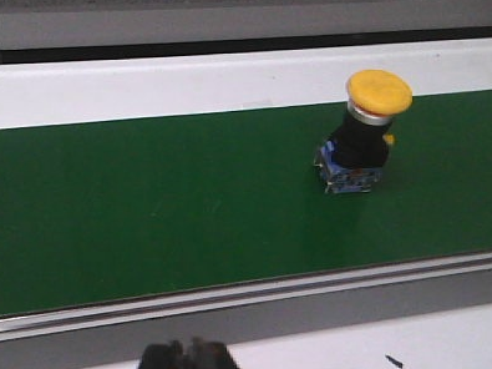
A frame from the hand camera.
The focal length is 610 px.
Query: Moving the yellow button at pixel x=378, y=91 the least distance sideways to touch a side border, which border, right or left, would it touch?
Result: right
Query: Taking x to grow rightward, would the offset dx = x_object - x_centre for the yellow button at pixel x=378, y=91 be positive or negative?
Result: positive
